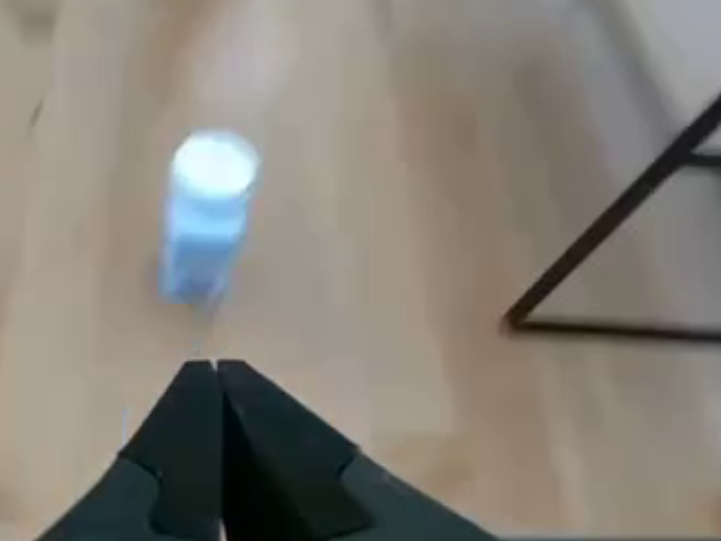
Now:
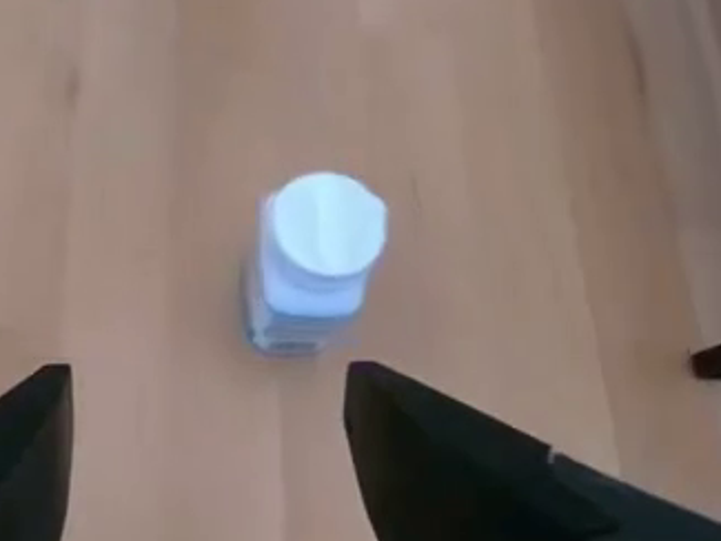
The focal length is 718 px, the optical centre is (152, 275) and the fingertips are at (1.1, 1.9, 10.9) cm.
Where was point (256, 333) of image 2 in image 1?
[167, 283]
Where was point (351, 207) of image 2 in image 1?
[230, 147]
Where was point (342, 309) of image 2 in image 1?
[229, 231]
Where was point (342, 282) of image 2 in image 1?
[226, 204]
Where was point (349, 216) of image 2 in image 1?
[228, 151]
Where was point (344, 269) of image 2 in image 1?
[227, 191]
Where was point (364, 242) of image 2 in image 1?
[240, 170]
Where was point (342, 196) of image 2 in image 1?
[225, 141]
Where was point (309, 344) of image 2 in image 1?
[208, 285]
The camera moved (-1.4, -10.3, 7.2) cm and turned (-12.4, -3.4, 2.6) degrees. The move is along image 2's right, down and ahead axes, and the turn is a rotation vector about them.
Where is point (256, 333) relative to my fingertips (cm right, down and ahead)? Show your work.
Match in image 1: (167, 283)
Lens distortion: small
Corrected for the turn = (167, 283) rotated by (12.4, 3.4, -2.6) degrees = (207, 124)
Shift in y = 124 − 333 = -209 px
Pixels from centre = 124 − 275 = -151 px
Depth = (focal length × move down − pixels from centre × move ahead) / shift = (718 × (-10.3) − (-151) × 7.2) / (-209) = (-7395.4 − (-1087.2)) / (-209) = -6308.2 / (-209) = 30.2 cm
Right of the camera = (x − centre x) × depth / focal length = (256 − 152) × 30.2 / 718 = 4.4 cm
Down from the camera = (y − centre y) × depth / focal length = (333 − 275) × 30.2 / 718 = 2.4 cm
Offset = (right, down, depth) − fingertips = (4.4, 2.4, 30.2) − (1.1, 1.9, 10.9) = (3.3, 0.5, 19.3) cm
Between the fingers? no
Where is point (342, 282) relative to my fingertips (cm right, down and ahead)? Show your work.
Match in image 1: (226, 204)
Lens distortion: small
Corrected for the turn = (226, 204) rotated by (12.4, 3.4, -2.6) degrees = (267, 35)
Shift in y = 35 − 282 = -247 px
Pixels from centre = 35 − 275 = -240 px
Depth = (focal length × move down − pixels from centre × move ahead) / shift = (718 × (-10.3) − (-240) × 7.2) / (-247) = (-7395.4 − (-1728)) / (-247) = -5667.4 / (-247) = 22.9 cm
Right of the camera = (x − centre x) × depth / focal length = (342 − 152) × 22.9 / 718 = 6.1 cm
Down from the camera = (y − centre y) × depth / focal length = (282 − 275) × 22.9 / 718 = 0.2 cm
Offset = (right, down, depth) − fingertips = (6.1, 0.2, 22.9) − (1.1, 1.9, 10.9) = (5.0, -1.7, 12.0) cm
Between the fingers? no
